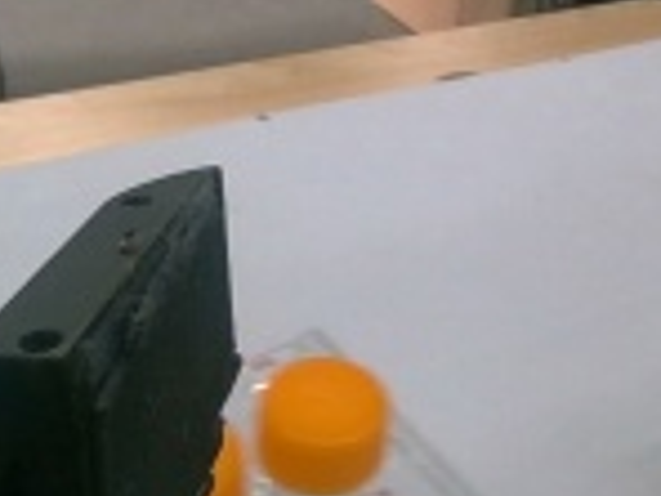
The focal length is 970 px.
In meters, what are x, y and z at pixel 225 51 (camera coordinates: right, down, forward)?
(-0.222, -0.431, 2.156)

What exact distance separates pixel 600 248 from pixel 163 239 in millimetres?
348

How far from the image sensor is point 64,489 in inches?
2.85

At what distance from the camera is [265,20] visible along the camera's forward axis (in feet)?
7.603

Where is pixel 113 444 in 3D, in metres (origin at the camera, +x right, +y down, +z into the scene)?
(-0.015, 0.014, 0.074)

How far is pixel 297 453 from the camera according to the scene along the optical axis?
14.8 centimetres

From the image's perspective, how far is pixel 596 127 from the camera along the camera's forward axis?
1.650 feet

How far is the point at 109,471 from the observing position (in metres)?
0.073

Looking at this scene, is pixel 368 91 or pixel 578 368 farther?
pixel 368 91

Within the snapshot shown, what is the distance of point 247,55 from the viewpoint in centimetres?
215.2

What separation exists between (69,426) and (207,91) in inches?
19.59

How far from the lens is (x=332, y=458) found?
148mm

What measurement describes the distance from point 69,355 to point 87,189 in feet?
1.208

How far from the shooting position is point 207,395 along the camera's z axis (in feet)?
0.309

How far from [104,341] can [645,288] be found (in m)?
0.345

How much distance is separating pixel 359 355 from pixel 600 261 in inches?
4.74

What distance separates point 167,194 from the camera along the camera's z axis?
0.094 m

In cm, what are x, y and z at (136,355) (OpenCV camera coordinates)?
(-1.4, 0.8, 7.6)

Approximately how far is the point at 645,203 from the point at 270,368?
266 mm
